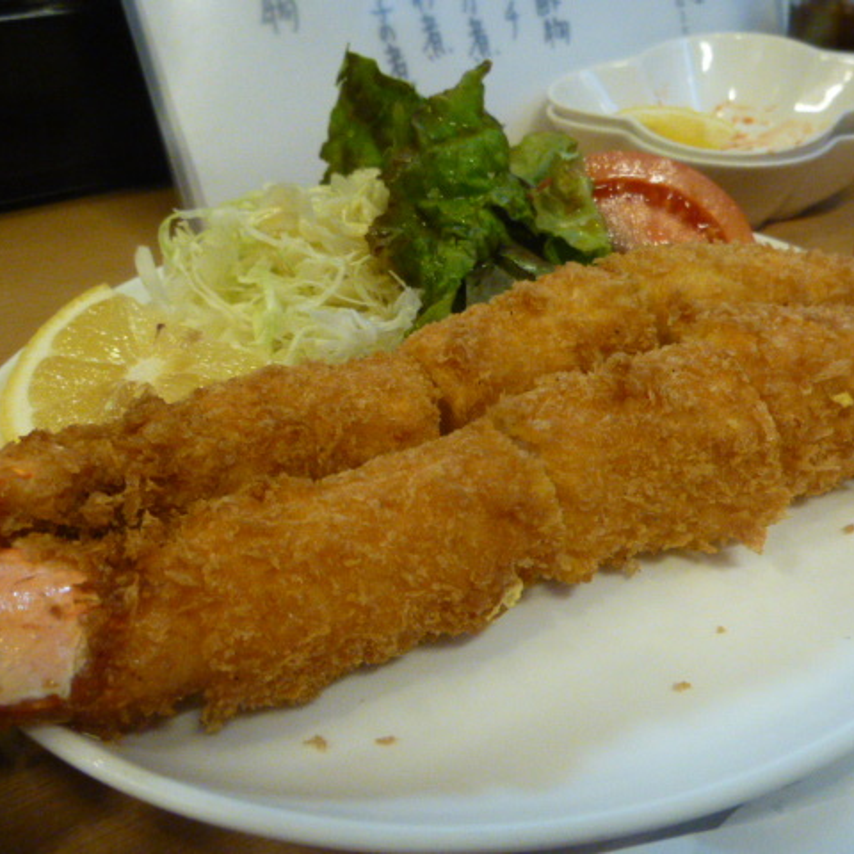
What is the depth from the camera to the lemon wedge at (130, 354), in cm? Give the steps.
Opposite edges: (0, 431), (261, 359)
Actual span across the view: about 6.5 cm
Span in pixels = sqrt((261 - 0)^2 + (431 - 359)^2) = 271 px
Focal length: about 820 px
Depth = focal length * actual span / span in pixels = 820 * 6.5 / 271 = 19.7 cm
